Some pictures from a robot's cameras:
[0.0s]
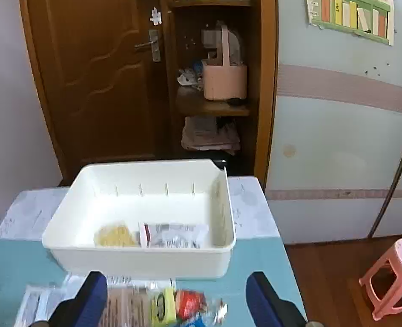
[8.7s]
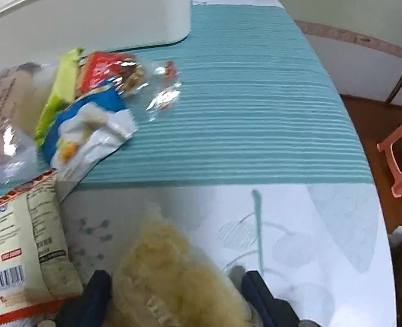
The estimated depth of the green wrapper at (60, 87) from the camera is 15 centimetres.
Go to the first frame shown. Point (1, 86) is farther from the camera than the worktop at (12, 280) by 69 centimetres.
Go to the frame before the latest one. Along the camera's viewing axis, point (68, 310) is 7 centimetres out.
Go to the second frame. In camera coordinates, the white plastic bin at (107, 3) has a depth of 17 centimetres.
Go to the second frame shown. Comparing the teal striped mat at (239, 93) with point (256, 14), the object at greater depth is point (256, 14).
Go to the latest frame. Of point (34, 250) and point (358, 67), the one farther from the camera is point (358, 67).
